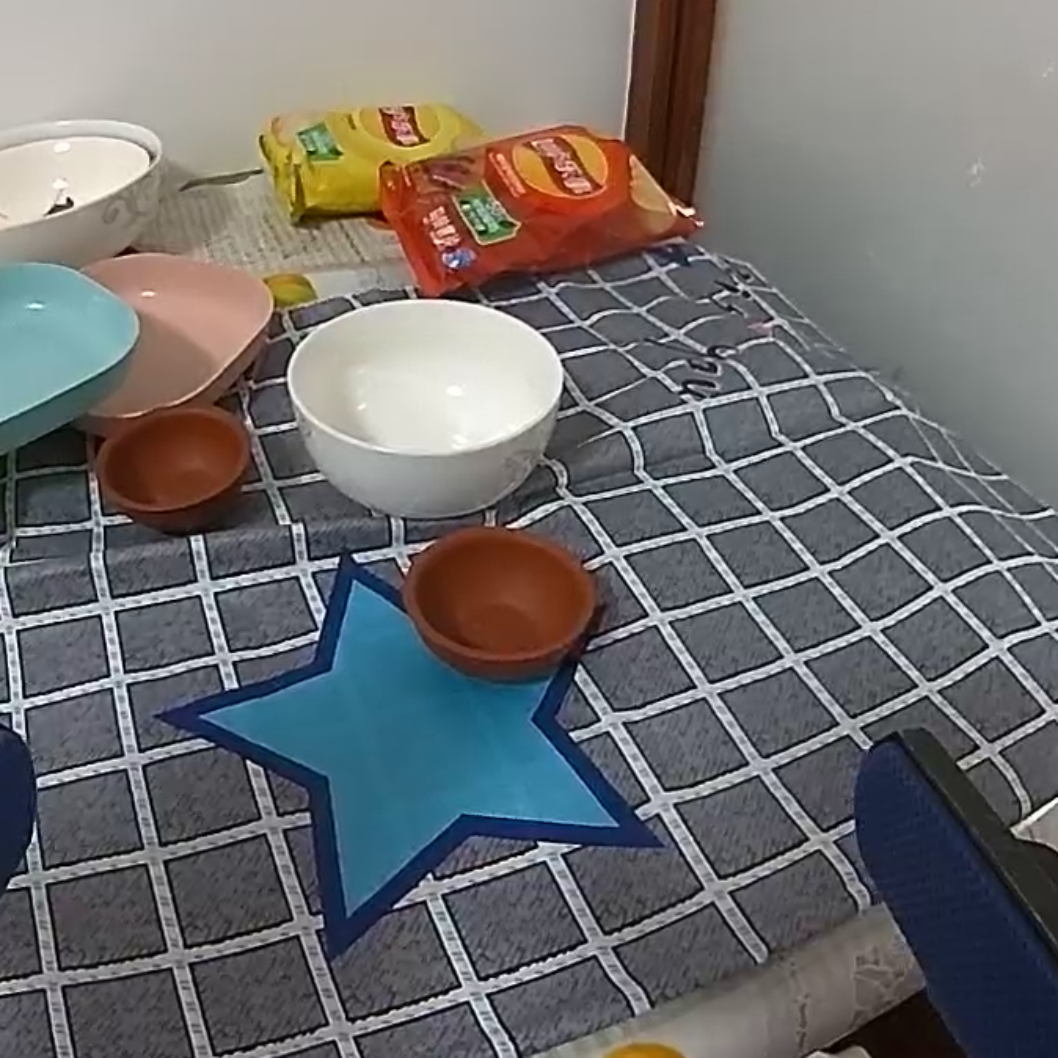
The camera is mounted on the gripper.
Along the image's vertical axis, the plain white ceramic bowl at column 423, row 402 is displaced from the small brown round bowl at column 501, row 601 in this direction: up.
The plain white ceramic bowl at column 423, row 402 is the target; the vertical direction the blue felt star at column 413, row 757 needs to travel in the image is up.
